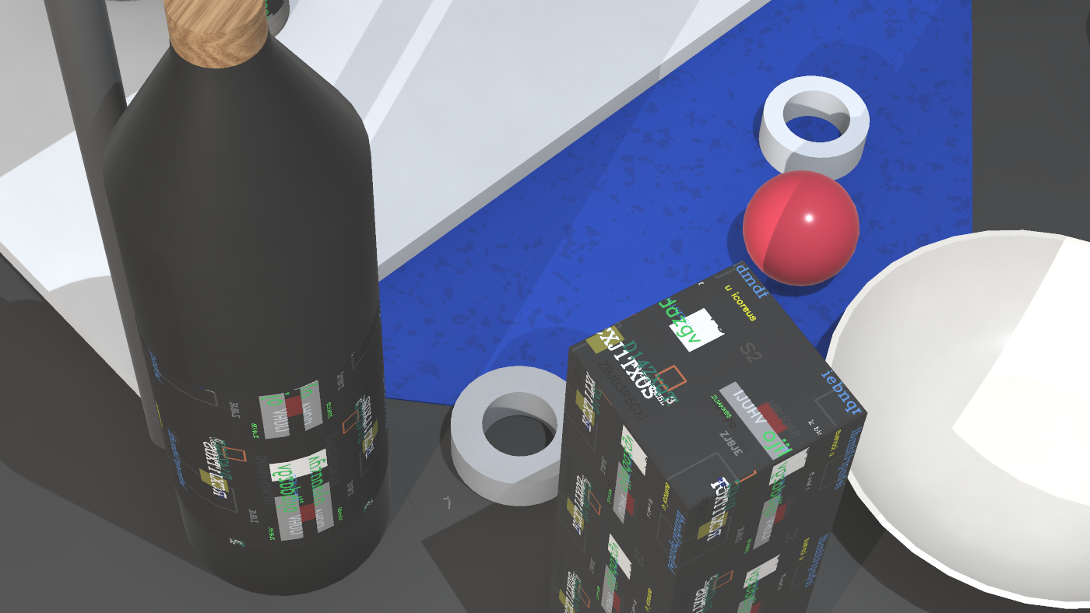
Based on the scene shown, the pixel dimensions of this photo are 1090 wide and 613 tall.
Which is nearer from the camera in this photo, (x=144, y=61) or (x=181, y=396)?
(x=181, y=396)

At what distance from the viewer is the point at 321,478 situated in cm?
77.7

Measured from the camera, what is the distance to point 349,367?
73.3cm

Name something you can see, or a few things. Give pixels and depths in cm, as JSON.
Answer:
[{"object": "ball", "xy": [800, 228], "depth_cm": 90.1}]

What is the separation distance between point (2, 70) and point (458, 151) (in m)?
0.22

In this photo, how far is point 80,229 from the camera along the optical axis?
0.93 m

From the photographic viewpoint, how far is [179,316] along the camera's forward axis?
68.4 centimetres

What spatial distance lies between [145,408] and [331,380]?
0.533 ft

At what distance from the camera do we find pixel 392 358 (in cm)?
91.2

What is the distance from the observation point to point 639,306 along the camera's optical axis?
3.058ft

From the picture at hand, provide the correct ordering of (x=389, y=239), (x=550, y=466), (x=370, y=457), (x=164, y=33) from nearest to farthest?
(x=370, y=457) → (x=550, y=466) → (x=389, y=239) → (x=164, y=33)

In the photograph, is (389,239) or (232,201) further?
(389,239)

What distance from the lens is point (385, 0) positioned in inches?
40.01

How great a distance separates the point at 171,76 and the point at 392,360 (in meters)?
0.30

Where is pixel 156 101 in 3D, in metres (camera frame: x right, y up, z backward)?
(-0.121, 0.064, -0.640)

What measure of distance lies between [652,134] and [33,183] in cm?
29.2

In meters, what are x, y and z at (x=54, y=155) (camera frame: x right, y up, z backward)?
(-0.228, 0.070, -0.954)

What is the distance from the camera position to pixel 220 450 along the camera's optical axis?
0.75m
